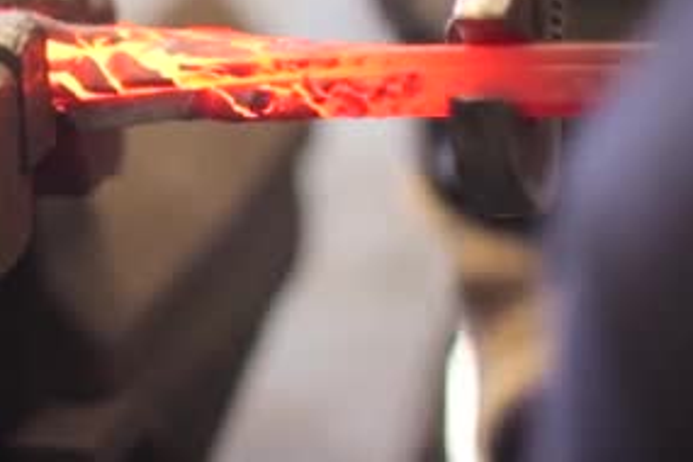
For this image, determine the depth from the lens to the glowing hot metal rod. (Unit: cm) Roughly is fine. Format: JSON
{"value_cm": 65}
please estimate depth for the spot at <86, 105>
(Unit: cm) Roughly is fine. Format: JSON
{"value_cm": 66}
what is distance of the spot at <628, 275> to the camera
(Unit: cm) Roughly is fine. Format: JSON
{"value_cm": 51}
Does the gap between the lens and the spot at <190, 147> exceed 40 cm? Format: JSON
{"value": true}
